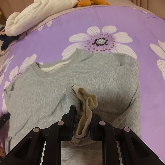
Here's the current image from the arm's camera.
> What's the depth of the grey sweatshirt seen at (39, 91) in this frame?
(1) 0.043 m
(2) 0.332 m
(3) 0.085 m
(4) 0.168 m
(4) 0.168 m
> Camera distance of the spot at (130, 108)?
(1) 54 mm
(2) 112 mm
(2) 112 mm
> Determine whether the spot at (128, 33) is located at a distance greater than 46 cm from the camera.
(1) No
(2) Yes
(1) No
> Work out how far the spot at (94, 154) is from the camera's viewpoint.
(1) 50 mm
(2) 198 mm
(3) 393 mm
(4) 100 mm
(4) 100 mm
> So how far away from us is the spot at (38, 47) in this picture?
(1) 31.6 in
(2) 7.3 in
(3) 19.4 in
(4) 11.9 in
(4) 11.9 in
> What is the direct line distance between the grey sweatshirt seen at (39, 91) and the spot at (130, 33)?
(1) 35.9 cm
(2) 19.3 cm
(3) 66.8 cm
(1) 35.9 cm
